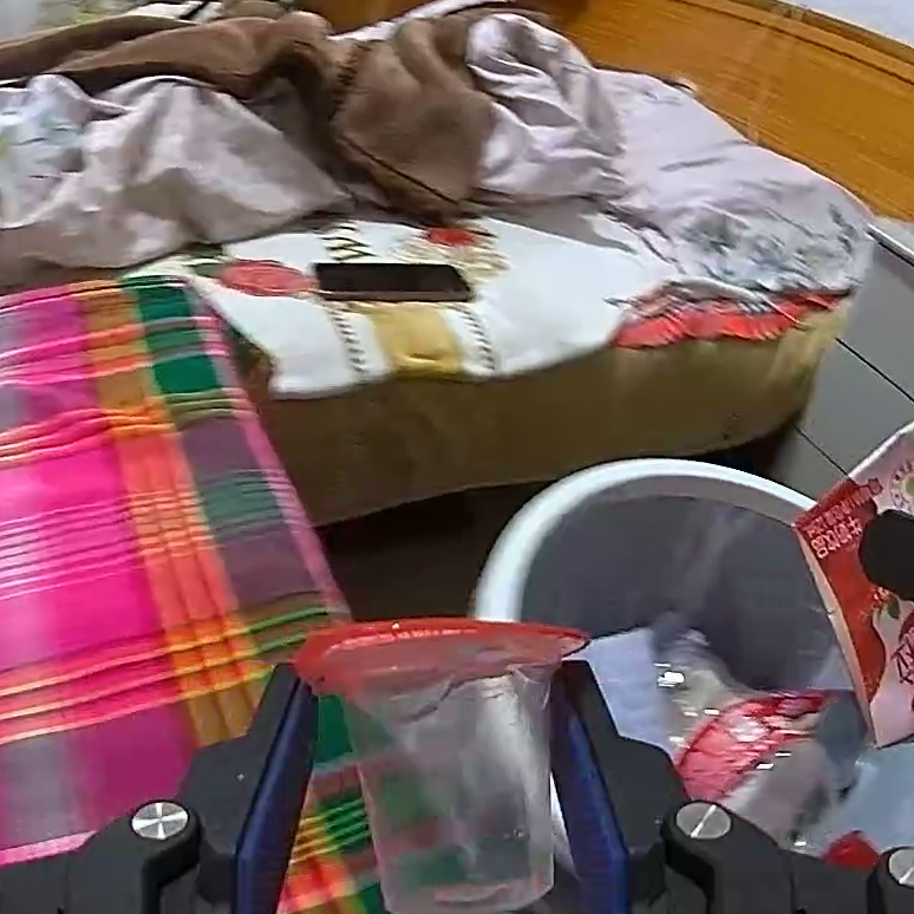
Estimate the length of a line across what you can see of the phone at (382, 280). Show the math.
Physical span ≈ 15.7 cm
Edge pixels: (315, 279), (468, 283)
Span in the image = sqrt((468 - 315)^2 + (283 - 279)^2) = 153 px
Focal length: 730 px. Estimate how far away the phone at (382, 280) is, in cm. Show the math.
Depth = focal length * physical span / span in the image = 730 * 15.7 / 153 = 74.9 cm
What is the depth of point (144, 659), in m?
0.229
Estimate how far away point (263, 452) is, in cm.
32.0
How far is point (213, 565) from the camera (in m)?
0.265
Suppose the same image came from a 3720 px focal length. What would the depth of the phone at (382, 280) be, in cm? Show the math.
Depth = focal length * physical span / span in the image = 3720 * 15.7 / 153 = 381.7 cm
